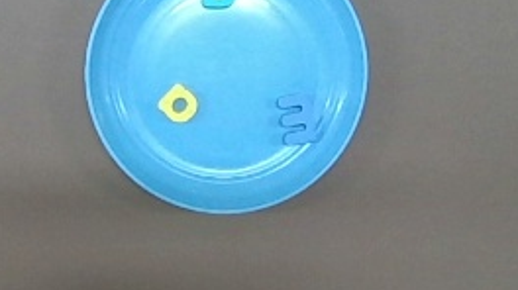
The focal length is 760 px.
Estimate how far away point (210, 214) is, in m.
0.57
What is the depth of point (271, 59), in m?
0.55
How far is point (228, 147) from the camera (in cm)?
55.5
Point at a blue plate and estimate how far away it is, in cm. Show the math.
Pixel: (228, 71)
Endpoints: (87, 72), (367, 72)
Size in the image = 367 - 87 = 280 px
True size: about 19.5 cm
Distance from the camera = focal length * true size / size in the image = 760 * 19.5 / 280 = 52.9 cm
